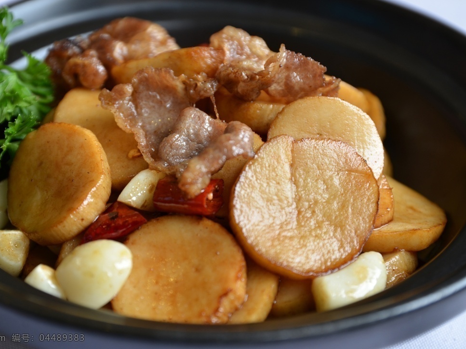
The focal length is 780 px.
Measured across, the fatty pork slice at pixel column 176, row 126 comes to 3 centimeters.
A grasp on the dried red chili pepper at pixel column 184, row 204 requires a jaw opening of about 1 centimeter.
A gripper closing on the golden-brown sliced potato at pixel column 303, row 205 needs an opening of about 5 centimeters.
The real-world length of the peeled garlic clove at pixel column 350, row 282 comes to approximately 2 centimeters.
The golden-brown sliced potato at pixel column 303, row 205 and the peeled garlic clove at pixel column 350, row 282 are 3 centimeters apart.
